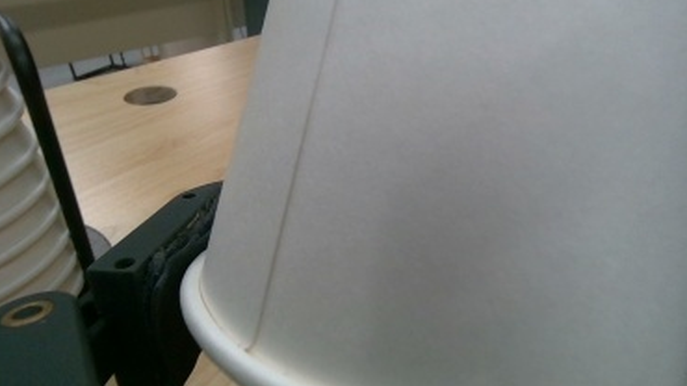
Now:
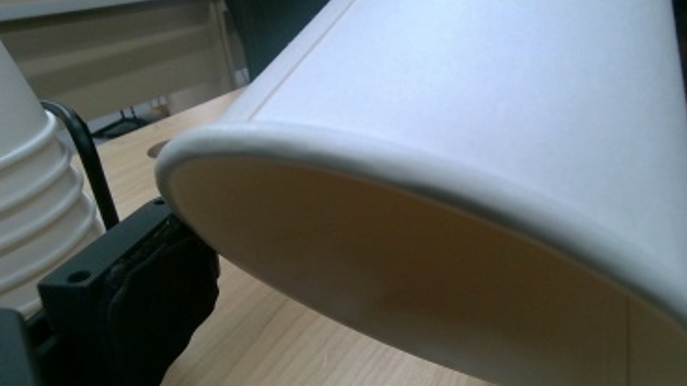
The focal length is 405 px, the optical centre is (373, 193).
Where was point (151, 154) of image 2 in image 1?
[128, 100]
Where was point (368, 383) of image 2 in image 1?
hidden
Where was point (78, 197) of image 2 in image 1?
[15, 127]
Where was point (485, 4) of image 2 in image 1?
out of view
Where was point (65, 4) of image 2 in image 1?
out of view
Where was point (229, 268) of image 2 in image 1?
hidden
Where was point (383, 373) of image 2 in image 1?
hidden
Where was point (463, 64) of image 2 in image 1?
out of view
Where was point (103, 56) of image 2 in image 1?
out of view
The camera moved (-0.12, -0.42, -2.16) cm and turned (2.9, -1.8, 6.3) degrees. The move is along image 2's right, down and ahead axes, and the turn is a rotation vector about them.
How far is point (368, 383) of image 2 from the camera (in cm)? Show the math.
Same point in image 1: hidden, so can't triangulate
Depth ≈ 20.1 cm
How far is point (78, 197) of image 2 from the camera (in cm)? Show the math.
Same point in image 1: (15, 127)
Lens distortion: small
With the camera's turn undone = (15, 127) rotated by (-2.9, 1.8, -6.3) degrees = (35, 187)
Shift in x = 35 − 78 = -43 px
Pixels from centre = 35 − 373 = -338 px
Depth = (focal length × move right − pixels from centre × move ahead) ÷ shift = (405 × (-0.12) − (-338) × (-2.16)) ÷ (-43) = (-48.6 − 730.08) ÷ (-43) = -778.68 ÷ (-43) = 18.1 cm
